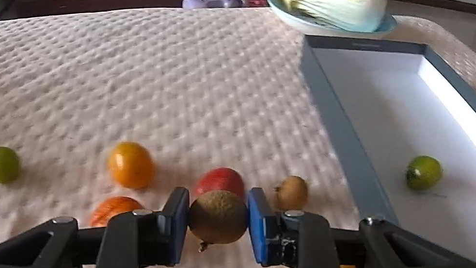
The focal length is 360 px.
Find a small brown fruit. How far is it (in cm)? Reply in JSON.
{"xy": [291, 191], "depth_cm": 24.2}
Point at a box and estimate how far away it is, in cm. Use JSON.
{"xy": [336, 118], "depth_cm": 29.6}
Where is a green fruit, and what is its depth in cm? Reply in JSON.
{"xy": [423, 172], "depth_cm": 25.0}
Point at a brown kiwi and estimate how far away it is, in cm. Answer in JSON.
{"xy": [218, 218], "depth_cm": 13.5}
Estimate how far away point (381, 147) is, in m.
0.307
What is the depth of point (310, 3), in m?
0.515
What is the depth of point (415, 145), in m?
0.310
